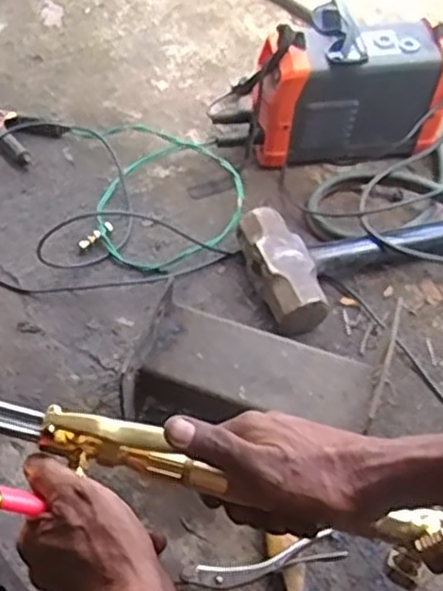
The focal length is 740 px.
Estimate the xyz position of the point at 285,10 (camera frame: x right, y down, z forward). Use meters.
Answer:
(0.100, -0.469, 1.286)

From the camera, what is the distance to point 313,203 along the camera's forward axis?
1002 millimetres

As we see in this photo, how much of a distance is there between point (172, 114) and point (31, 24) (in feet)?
1.091

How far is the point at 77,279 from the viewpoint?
93.6 centimetres

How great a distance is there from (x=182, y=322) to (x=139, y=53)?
0.605 metres

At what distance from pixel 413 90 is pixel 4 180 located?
1.811 ft

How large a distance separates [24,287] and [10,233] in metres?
0.100

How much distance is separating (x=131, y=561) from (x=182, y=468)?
8.6 cm

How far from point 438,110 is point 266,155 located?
22.5 centimetres

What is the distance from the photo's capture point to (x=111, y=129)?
1059 millimetres

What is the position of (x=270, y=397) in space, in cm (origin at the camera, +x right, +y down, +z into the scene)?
(4.7, 10.0, 73.3)

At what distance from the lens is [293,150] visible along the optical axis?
1.049 m

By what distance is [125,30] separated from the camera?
4.096ft

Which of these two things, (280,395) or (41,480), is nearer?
(41,480)

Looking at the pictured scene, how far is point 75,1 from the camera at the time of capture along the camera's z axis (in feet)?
4.222

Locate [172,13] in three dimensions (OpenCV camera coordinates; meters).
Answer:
(-0.086, -0.473, 1.282)

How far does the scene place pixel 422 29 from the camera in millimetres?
1005

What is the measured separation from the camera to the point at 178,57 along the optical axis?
1.210 metres

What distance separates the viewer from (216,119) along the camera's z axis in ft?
3.620
